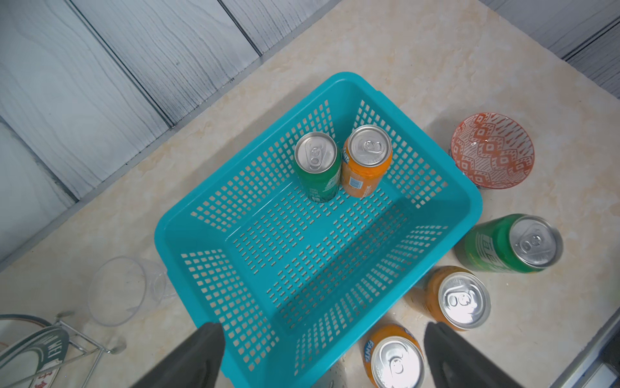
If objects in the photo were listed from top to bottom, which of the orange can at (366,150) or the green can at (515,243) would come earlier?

the orange can

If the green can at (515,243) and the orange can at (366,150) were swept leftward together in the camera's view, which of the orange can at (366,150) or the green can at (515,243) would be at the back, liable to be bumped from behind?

the green can

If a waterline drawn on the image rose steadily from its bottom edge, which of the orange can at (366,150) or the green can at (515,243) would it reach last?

the orange can

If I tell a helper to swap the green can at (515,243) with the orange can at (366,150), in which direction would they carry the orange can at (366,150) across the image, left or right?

right

